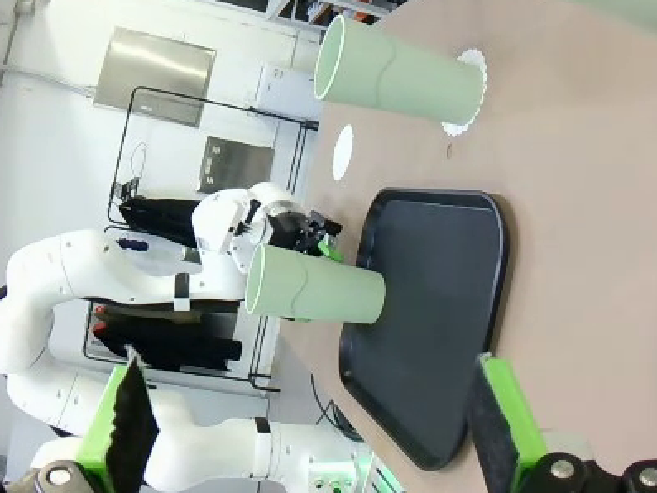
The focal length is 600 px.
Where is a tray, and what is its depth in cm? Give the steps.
Pixel: (436, 244)
Edge pixels: (396, 442), (447, 193)
Size in pixels = √((447 - 396)² + (442 - 193)²) = 254 px
True size ≈ 26.4 cm
Depth = focal length × true size / size in pixels = 600 × 26.4 / 254 = 62.4 cm
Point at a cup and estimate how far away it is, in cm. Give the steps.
Pixel: (292, 285)
Edge pixels: (312, 319), (320, 256)
Size in pixels = √((320 - 312)² + (319 - 256)²) = 64 px
True size ≈ 7.5 cm
Depth = focal length × true size / size in pixels = 600 × 7.5 / 64 = 70.3 cm
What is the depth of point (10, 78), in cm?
406.3
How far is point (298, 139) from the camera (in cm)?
435.2
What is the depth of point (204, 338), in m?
4.17
